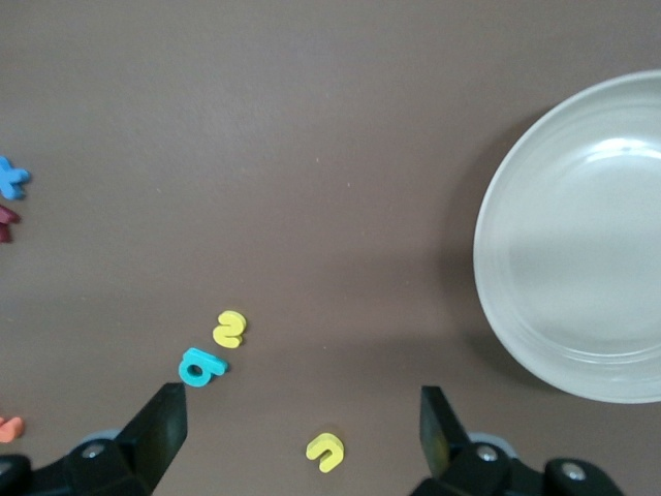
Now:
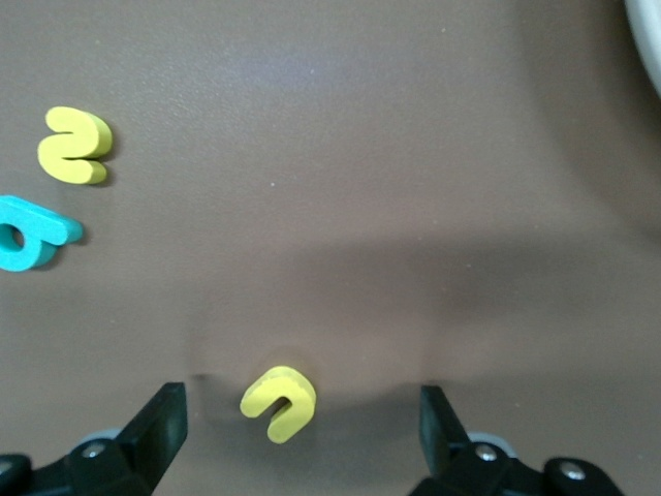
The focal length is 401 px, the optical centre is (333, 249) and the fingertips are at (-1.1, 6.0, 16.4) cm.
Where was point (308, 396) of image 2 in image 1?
[340, 449]
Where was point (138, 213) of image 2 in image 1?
[257, 358]
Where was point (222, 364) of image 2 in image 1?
[295, 433]
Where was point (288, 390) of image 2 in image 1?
[330, 446]
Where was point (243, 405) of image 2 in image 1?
[307, 453]
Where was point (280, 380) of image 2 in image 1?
[325, 441]
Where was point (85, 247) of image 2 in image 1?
[229, 373]
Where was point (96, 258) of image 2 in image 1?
[234, 379]
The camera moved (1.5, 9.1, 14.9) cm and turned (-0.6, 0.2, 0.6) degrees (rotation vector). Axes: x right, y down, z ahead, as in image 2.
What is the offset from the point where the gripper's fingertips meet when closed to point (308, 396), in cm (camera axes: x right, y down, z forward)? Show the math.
Same point in image 1: (340, 449)
Lens distortion: small
With the camera's turn undone = (340, 449) rotated by (0.6, -0.2, -0.6) degrees = (341, 444)
Shift in y = 444 - 396 = 48 px
Pixels from centre = 444 - 249 = 195 px
Depth = (focal length * move down - pixels from centre * move ahead) / shift = (401 * 9.1 - 195 * 14.9) / 48 = (3649.1 - 2905.5) / 48 = 743.6 / 48 = 15.5 cm
Right of the camera = (x - centre x) * depth / focal length = (308 - 333) * 15.5 / 401 = -1.0 cm
Down from the camera = (y - centre y) * depth / focal length = (396 - 249) * 15.5 / 401 = 5.7 cm
Offset = (right, down, depth) - fingertips = (-1.0, 5.7, 15.5) - (-1.1, 6.0, 16.4) = (0.1, -0.3, -0.9) cm
If I closed now, would that point be between the fingertips? yes
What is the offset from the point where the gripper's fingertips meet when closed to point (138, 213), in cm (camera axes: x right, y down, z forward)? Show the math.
Same point in image 1: (257, 358)
Lens distortion: small
With the camera's turn undone = (257, 358) rotated by (0.6, -0.2, -0.6) degrees = (257, 354)
Shift in y = 354 - 213 = 141 px
Pixels from centre = 354 - 249 = 105 px
Depth = (focal length * move down - pixels from centre * move ahead) / shift = (401 * 9.1 - 105 * 14.9) / 141 = (3649.1 - 1564.5) / 141 = 2084.6 / 141 = 14.8 cm
Right of the camera = (x - centre x) * depth / focal length = (138 - 333) * 14.8 / 401 = -7.2 cm
Down from the camera = (y - centre y) * depth / focal length = (213 - 249) * 14.8 / 401 = -1.3 cm
Offset = (right, down, depth) - fingertips = (-7.2, -1.3, 14.8) - (-1.1, 6.0, 16.4) = (-6.1, -7.3, -1.6) cm
If I closed now, would that point be between the fingertips? no
